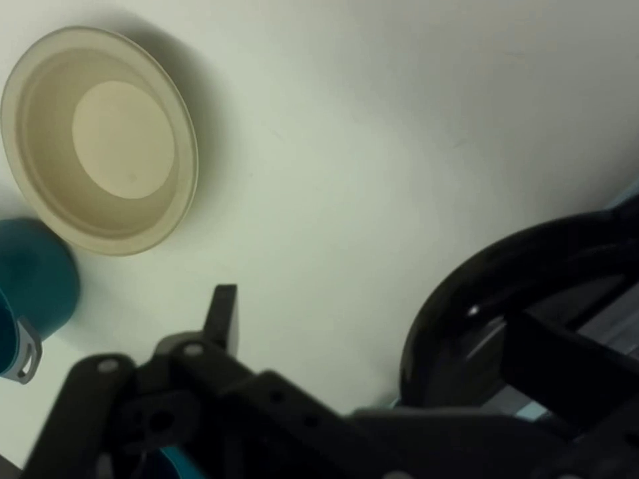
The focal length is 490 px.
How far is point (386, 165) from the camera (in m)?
0.320
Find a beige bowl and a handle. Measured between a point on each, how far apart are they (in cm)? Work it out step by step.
Beige bowl: pixel (96, 127), depth ~ 37.6 cm
Handle: pixel (28, 336), depth ~ 36.3 cm
Difference in the image plane ~ 16.6 cm
Depth difference = 37.6 - 36.3 = 1.3 cm
Total distance = sqrt(difference in the image plane**2 + depth difference**2) = sqrt(16.6**2 + 1.3**2) = 16.7 cm
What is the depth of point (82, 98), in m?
0.371
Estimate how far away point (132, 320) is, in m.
0.434
